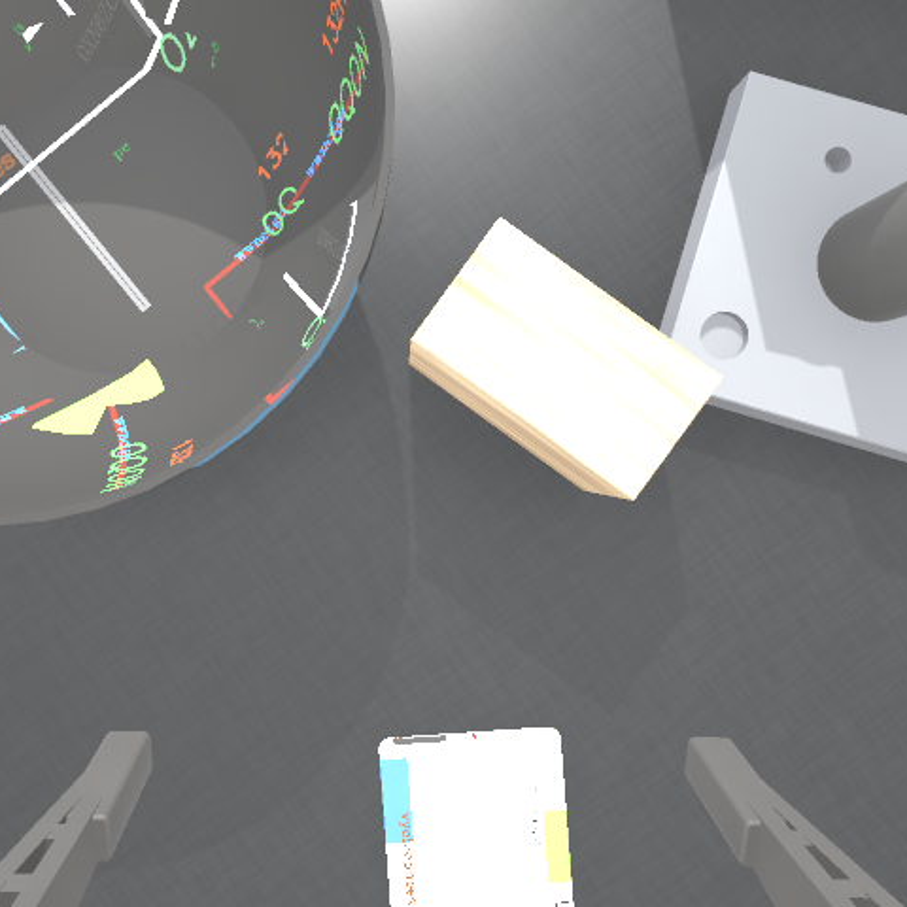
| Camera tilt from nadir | 4° |
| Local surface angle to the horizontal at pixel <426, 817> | 0° |
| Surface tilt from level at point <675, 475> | 0° |
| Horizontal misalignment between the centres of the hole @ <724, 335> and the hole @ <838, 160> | 58 millimeters |
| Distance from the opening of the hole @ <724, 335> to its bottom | 3 millimeters |
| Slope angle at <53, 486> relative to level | 70° |
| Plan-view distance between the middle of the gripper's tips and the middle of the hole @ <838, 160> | 184 millimeters |
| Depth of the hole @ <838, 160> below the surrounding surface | 9 millimeters |
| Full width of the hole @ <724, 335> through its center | 13 millimeters |
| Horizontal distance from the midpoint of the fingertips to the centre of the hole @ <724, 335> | 126 millimeters |
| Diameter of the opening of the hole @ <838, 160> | 7 millimeters |
